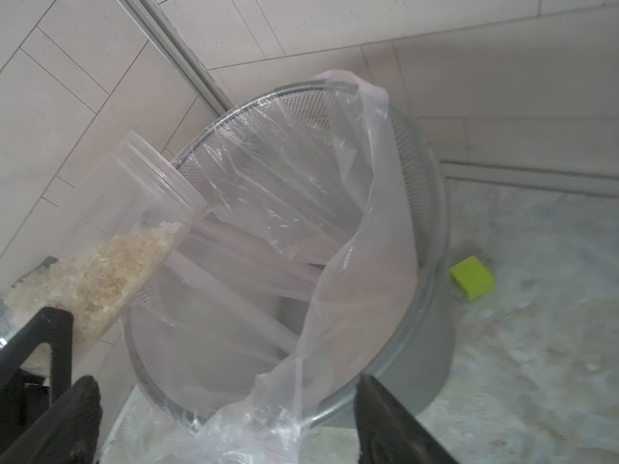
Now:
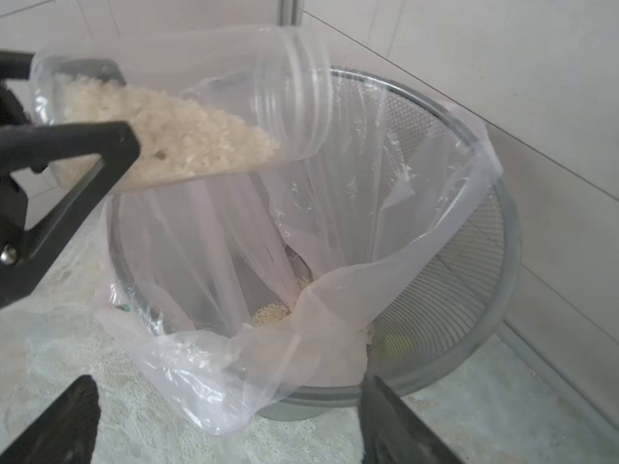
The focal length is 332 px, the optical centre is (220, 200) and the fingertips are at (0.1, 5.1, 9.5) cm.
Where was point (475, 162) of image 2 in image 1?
[364, 104]
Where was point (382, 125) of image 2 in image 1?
[295, 122]
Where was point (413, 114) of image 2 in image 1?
[308, 98]
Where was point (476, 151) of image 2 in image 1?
[361, 96]
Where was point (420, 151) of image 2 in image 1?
[333, 120]
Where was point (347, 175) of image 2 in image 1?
[303, 174]
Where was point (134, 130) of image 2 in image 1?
[58, 304]
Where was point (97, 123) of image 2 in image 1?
[28, 321]
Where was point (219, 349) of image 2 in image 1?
[239, 416]
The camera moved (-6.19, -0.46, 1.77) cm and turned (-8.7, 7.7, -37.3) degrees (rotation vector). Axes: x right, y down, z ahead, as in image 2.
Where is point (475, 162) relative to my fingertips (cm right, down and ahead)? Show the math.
Same point in image 1: (364, 104)
Lens distortion: small
Without the rotation = (364, 104) rotated by (8.7, -7.7, 37.3) degrees = (363, 151)
Disparity in x = 363 - 475 = -112 px
Pixels from centre = 363 - 220 = 143 px
Depth = (focal length · move right - pixels from centre · move ahead) / disparity = (332 · (-6.19) - 143 · 1.77) / (-112) = (-2055.08 - 253.11) / (-112) = -2308.19 / (-112) = 20.6 cm
Right of the camera = (x - centre x) · depth / focal length = (475 - 220) · 20.6 / 332 = 15.8 cm
Down from the camera = (y - centre y) · depth / focal length = (162 - 200) · 20.6 / 332 = -2.4 cm
Offset = (right, down, depth) - fingertips = (15.8, -2.4, 20.6) - (0.1, 5.1, 9.5) = (15.7, -7.5, 11.1) cm
Would the fingertips close on that exact spot? no
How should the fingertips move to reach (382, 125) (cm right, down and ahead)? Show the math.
Same point in image 1: (295, 122)
Lens distortion: small
Without the rotation = (295, 122) rotated by (8.7, -7.7, 37.3) degrees = (302, 122)
Disparity in x = 302 - 382 = -80 px
Pixels from centre = 302 - 220 = 82 px
Depth = (focal length · move right - pixels from centre · move ahead) / disparity = (332 · (-6.19) - 82 · 1.77) / (-80) = (-2055.08 - 145.14) / (-80) = -2200.22 / (-80) = 27.5 cm
Right of the camera ≈ 13.5 cm
Down from the camera ≈ -5.8 cm
Offset = (right, down, depth) - fingertips = (13.5, -5.8, 27.5) - (0.1, 5.1, 9.5) = (13.4, -10.9, 18.0) cm
Would the fingertips close on that exact spot? no
